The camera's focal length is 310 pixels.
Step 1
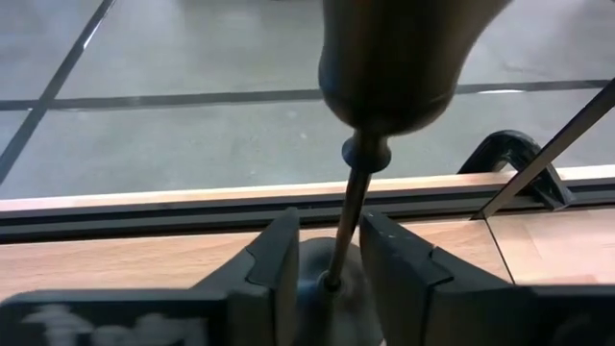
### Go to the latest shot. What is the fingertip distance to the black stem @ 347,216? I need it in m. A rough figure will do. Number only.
0.01

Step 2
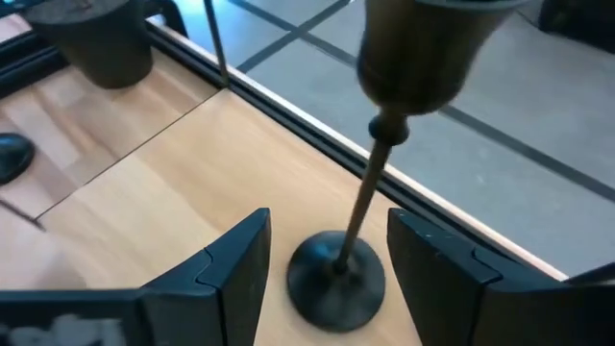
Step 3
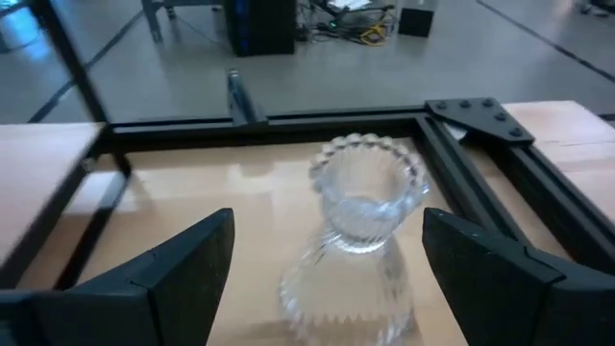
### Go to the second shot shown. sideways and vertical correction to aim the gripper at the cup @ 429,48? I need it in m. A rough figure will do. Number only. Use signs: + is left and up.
-0.01, +0.06

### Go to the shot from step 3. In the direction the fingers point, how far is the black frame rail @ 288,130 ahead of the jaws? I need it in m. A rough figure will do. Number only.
0.15

